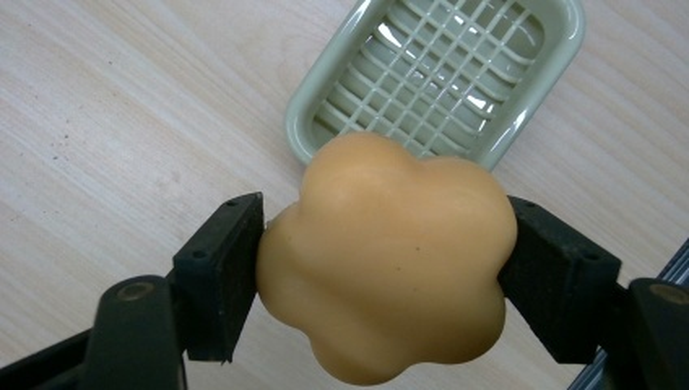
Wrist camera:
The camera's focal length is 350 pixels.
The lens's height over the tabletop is 18.3 cm.
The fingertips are 7.1 cm off the tabletop.
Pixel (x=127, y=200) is 0.0 cm above the tabletop.
